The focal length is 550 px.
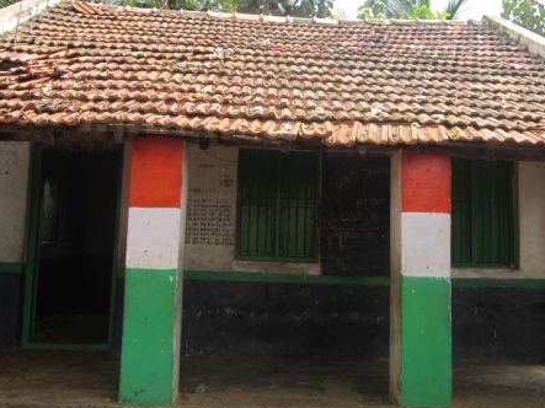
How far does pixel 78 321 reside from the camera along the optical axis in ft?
32.7

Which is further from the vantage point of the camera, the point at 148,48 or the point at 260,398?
the point at 148,48

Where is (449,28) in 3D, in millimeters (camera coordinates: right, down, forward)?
(3223, -3188, 9824)

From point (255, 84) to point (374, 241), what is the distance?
2.70 m

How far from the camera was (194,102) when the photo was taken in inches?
233

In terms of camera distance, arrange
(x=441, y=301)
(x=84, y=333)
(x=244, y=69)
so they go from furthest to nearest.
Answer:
(x=84, y=333)
(x=244, y=69)
(x=441, y=301)

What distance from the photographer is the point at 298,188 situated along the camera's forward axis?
7.68 metres

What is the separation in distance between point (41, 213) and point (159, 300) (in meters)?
3.86

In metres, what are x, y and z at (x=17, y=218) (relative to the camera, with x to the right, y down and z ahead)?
(-3.50, 0.20, 7.77)

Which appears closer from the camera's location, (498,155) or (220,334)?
(498,155)

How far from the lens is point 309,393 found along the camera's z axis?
5762mm

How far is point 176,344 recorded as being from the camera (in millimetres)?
5411

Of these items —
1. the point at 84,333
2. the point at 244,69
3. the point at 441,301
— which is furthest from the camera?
the point at 84,333

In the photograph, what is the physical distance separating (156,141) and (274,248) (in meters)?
2.72

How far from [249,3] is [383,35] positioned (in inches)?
333

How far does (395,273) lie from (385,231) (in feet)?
6.76

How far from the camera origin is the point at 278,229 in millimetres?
7599

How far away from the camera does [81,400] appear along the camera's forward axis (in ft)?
17.9

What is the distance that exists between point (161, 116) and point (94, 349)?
12.8 feet

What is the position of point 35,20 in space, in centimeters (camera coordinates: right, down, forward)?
(-373, -289, 893)

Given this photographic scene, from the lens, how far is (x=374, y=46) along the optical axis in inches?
347

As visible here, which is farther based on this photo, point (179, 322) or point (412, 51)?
point (412, 51)

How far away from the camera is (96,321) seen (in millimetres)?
10109
